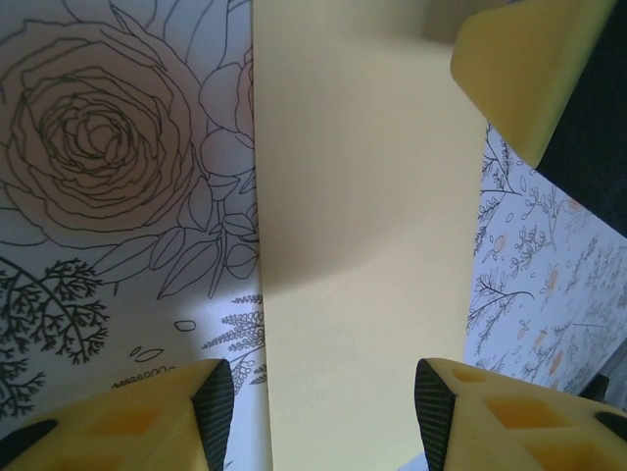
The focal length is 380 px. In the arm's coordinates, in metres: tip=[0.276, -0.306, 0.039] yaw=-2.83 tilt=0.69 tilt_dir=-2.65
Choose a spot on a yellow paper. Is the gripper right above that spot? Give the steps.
Yellow paper: pixel (368, 134)
Where the gripper would land: (272, 334)
Offset right in the image ≈ 0.035 m
Offset up in the image ≈ 0.054 m
Image right, in the arm's axes = (cos(yaw), sin(yaw)) = (cos(-2.83), sin(-2.83)) = (-0.952, -0.307)
Image up, in the arm's axes = (-sin(yaw), cos(yaw)) = (0.307, -0.952)
Move = offset right * image right + offset up * image up = 0.035 * (-0.952, -0.307) + 0.054 * (0.307, -0.952) = (-0.017, -0.062) m
New position = tip + move = (0.276, -0.306) + (-0.017, -0.062) = (0.259, -0.368) m
Distance to move = sqrt((-0.017)^2 + (-0.062)^2) = 0.064 m
Lined up (within 0.02 m)? 0.064 >= 0.02, so no
